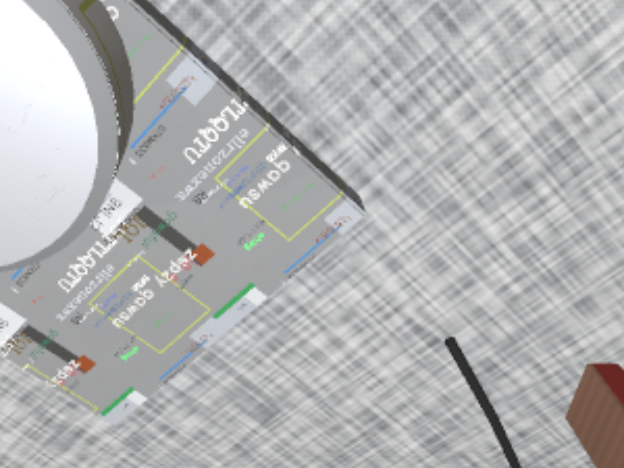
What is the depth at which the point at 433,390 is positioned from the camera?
0.259 m

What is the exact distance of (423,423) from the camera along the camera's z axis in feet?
0.878

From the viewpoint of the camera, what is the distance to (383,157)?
20.6 centimetres

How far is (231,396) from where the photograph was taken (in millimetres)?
252

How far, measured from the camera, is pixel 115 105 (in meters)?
0.146

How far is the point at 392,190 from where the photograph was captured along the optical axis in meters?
0.213

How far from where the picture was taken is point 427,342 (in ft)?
0.807

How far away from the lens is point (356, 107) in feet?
0.647

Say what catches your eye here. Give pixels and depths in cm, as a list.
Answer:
- book (167,211): 19.4 cm
